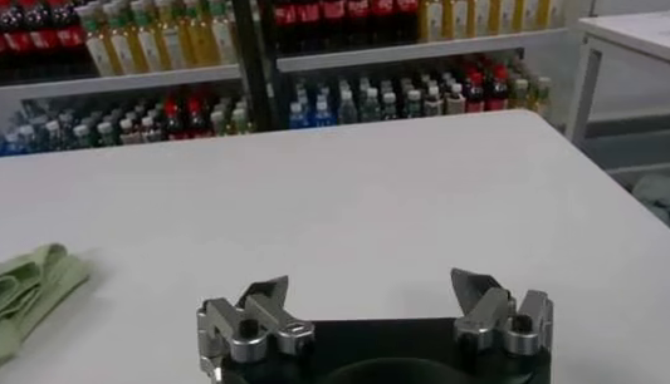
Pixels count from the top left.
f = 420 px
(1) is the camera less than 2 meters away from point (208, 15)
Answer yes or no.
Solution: Yes
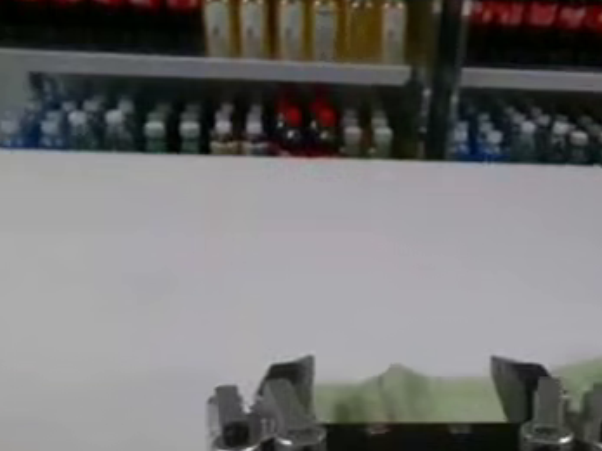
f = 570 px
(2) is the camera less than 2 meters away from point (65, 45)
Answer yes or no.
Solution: Yes
